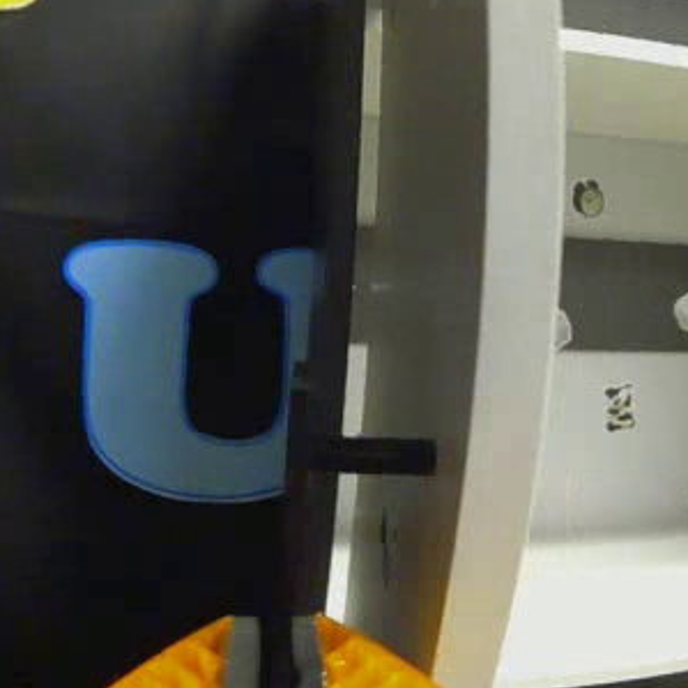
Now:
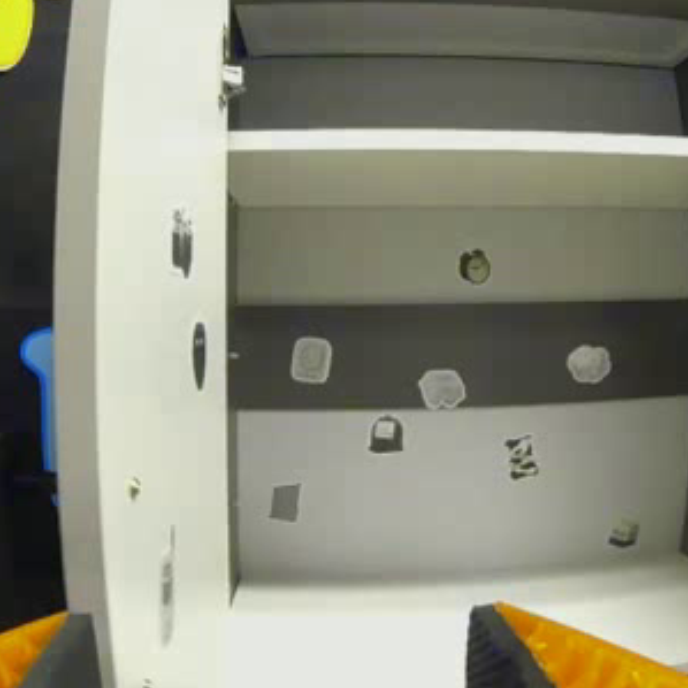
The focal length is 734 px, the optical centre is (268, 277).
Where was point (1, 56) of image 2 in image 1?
out of view
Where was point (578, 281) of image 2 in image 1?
[687, 225]
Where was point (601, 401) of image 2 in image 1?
out of view
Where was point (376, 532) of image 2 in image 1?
hidden
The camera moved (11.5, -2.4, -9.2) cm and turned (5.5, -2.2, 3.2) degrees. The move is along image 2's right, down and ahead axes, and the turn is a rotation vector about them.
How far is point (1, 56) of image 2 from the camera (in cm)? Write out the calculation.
In image 1: out of view, so can't triangulate
Depth by eye ~ 85.5 cm
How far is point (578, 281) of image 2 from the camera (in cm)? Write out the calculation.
In image 1: (687, 225)
Lens distortion: too large to triangulate
Depth by eye ~ 72.3 cm
